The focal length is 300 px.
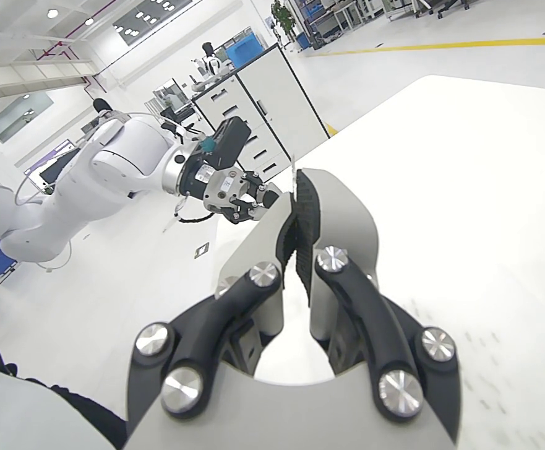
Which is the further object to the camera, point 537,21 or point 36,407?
point 537,21

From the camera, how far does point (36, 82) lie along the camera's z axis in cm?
522.8

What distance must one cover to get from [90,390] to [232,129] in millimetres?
2289

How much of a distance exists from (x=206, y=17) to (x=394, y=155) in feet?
21.821

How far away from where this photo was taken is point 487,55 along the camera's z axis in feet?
6.583

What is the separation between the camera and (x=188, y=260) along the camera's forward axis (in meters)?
2.545

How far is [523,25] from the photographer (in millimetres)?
2008

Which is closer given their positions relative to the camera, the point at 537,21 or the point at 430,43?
the point at 537,21

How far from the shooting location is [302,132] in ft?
7.485

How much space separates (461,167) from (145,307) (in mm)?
2440

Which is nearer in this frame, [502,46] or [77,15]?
[502,46]

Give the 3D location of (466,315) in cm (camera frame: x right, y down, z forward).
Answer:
(16.0, 7.4, 24.1)

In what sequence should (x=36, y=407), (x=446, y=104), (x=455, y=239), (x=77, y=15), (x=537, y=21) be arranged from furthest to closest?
(x=77, y=15) > (x=537, y=21) > (x=446, y=104) > (x=36, y=407) > (x=455, y=239)

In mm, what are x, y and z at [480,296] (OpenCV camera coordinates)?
(175, 59, 245)

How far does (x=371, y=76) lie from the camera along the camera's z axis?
309.9cm

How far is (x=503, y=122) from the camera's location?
0.371 meters

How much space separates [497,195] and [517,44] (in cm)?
255.3

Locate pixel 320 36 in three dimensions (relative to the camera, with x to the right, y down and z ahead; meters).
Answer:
(1.009, -3.800, 5.446)

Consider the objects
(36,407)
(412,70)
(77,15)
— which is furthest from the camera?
(77,15)

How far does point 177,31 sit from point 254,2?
1695 mm

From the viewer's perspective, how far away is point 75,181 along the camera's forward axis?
416 mm

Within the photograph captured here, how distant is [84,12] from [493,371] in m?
7.516

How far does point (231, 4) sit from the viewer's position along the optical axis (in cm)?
544.9
